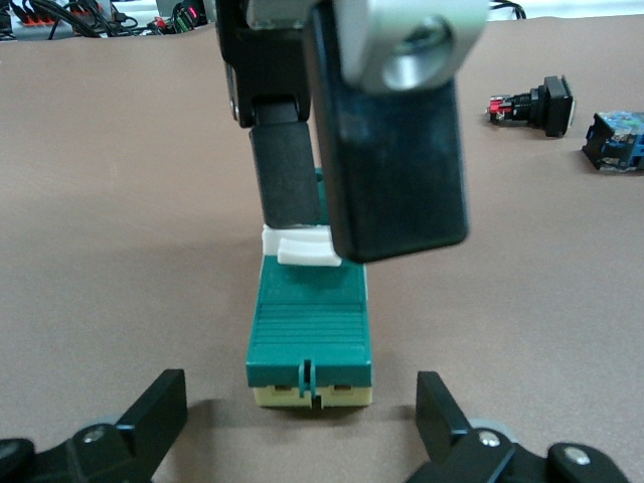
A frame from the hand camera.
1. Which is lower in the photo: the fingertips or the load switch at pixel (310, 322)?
The fingertips
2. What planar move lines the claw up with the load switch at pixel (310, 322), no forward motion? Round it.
Right: 0 cm, then up: 4 cm
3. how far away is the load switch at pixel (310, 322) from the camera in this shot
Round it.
14 cm
